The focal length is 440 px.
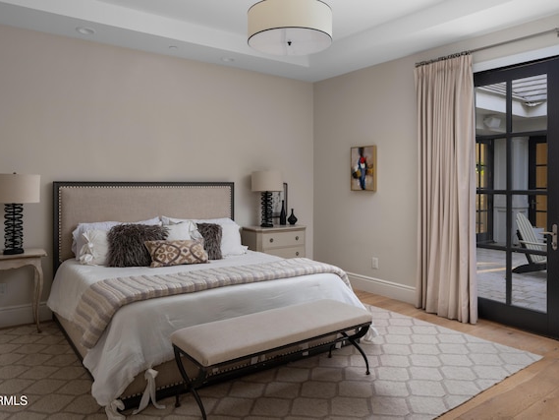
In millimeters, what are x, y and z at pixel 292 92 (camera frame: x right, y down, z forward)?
(163, -1507, 5621)

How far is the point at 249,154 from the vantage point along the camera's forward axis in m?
5.27

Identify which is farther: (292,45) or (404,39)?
(404,39)

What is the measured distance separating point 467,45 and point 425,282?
7.51 feet

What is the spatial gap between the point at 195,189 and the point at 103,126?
113 centimetres

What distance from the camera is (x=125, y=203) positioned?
4303 millimetres

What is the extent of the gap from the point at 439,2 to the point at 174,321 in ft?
11.0

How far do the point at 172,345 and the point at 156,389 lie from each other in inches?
10.9

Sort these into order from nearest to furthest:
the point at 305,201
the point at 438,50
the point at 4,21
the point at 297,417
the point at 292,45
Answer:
the point at 297,417
the point at 292,45
the point at 4,21
the point at 438,50
the point at 305,201

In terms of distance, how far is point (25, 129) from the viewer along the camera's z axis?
3.85 m

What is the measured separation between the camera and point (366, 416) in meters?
2.37

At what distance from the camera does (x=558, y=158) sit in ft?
11.6

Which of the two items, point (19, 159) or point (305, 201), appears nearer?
point (19, 159)

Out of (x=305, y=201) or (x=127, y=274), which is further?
(x=305, y=201)

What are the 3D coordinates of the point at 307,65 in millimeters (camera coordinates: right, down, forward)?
(329, -1676, 5066)

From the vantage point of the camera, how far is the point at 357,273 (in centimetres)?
527

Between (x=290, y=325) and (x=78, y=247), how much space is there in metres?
2.34

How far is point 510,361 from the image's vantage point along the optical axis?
3122mm

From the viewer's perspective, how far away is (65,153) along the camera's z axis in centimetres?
405

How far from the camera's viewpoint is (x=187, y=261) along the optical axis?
3753 millimetres

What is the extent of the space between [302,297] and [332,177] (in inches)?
105

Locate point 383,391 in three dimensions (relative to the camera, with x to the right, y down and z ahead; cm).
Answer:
(63, 110, 265)

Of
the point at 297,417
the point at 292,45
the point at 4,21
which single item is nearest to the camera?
the point at 297,417
